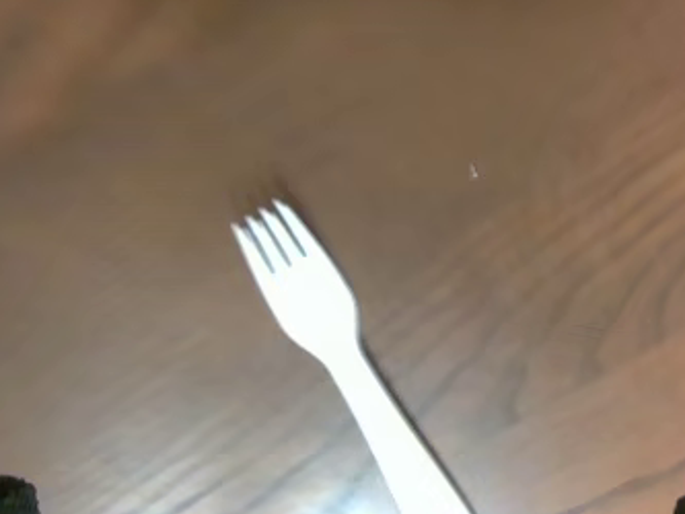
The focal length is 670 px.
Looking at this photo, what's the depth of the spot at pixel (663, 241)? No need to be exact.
Around 0.25 m.
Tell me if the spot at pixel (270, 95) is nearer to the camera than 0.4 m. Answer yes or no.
Yes.
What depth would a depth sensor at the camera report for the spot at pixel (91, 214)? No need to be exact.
Around 0.23 m.
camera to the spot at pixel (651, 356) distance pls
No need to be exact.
Around 0.25 m.
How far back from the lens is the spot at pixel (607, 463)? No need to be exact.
Around 0.26 m.
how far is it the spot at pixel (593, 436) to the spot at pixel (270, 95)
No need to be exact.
Around 0.18 m.
